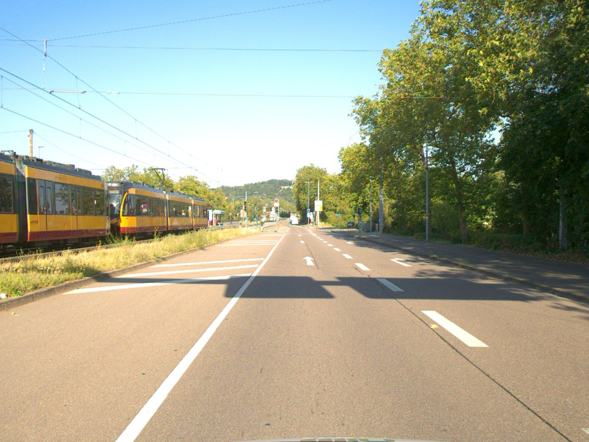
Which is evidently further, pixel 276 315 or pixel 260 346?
pixel 276 315

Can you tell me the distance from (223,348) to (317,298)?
4926mm

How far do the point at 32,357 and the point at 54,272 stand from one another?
25.2 feet

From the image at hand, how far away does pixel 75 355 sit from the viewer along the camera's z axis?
21.3 ft

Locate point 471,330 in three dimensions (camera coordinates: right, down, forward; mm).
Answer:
(2522, 1490, 8408)

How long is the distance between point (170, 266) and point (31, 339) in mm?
11750

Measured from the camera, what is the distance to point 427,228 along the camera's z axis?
4157 cm

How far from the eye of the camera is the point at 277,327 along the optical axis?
8504 mm

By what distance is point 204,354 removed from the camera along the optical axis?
6.76 metres

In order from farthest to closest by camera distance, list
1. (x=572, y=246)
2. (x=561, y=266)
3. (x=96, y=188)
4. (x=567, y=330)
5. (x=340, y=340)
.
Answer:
(x=96, y=188) → (x=572, y=246) → (x=561, y=266) → (x=567, y=330) → (x=340, y=340)

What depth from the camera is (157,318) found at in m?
9.10

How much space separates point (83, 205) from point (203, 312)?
22.4 meters

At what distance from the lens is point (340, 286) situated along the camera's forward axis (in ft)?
45.5

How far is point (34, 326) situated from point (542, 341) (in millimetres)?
6821

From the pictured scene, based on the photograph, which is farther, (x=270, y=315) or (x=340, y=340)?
(x=270, y=315)

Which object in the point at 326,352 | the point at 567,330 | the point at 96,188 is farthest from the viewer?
the point at 96,188

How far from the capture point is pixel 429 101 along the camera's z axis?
26.1 meters

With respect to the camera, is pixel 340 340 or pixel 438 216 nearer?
pixel 340 340

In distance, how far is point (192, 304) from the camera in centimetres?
1065

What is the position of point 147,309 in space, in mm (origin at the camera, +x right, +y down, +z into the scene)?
(-2437, 1392, 9965)

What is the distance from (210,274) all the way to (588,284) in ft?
31.3

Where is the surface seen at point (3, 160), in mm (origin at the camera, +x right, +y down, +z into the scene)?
(-10543, -2099, 21976)

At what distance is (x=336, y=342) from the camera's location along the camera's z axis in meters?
7.43
